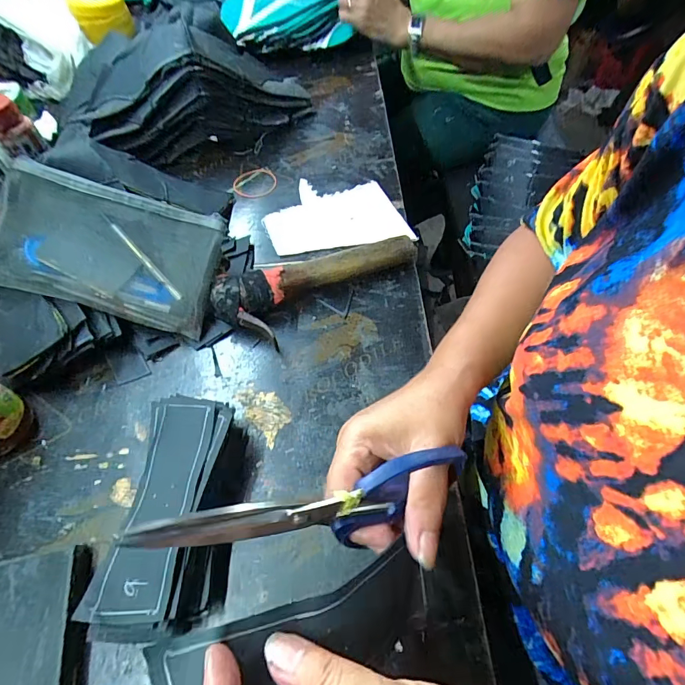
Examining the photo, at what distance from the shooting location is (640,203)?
0.23m

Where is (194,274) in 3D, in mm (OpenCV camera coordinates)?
(-149, -68, 420)

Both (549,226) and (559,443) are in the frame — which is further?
(549,226)

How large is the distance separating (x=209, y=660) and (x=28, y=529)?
0.26 metres

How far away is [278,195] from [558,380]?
0.43m

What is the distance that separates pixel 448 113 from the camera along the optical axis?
0.85 meters

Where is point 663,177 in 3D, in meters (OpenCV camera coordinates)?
(0.164, -0.084, 0.214)

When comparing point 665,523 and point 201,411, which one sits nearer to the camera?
point 665,523

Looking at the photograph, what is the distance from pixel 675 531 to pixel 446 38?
79.7 cm

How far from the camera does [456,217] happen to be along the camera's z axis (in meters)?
1.07

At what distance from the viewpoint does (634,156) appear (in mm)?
236

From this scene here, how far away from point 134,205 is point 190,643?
379 mm

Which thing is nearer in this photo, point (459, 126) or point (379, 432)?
point (379, 432)

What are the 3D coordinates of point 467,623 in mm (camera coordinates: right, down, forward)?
(88, 197, 294)

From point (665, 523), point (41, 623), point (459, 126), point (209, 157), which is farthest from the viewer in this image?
point (459, 126)

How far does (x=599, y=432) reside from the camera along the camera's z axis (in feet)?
0.71

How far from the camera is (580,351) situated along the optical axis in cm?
22.5

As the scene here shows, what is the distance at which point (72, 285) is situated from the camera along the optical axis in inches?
15.61

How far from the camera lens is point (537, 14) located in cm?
66.5

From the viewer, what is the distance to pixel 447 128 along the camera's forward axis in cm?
87.3

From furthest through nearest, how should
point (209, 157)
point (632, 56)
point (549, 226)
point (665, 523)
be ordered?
point (632, 56)
point (209, 157)
point (549, 226)
point (665, 523)

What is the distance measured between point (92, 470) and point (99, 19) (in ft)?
2.54

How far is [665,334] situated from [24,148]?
0.73 meters
